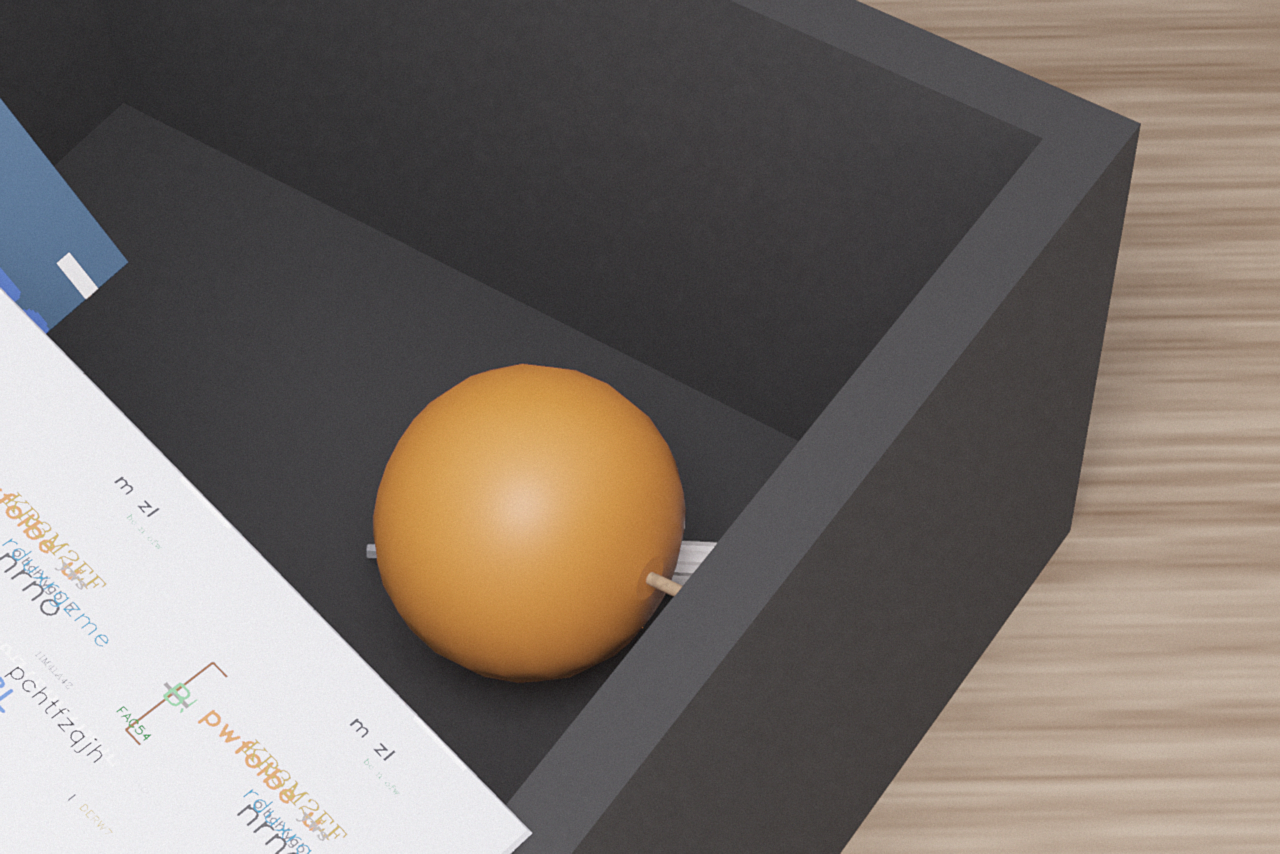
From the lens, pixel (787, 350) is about fifty-nine centimetres away.
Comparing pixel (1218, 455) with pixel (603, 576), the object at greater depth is pixel (1218, 455).
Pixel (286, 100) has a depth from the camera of sixty-four centimetres.
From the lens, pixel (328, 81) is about sixty-two centimetres away.
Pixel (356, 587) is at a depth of fifty-nine centimetres.
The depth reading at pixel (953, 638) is fifty-six centimetres.
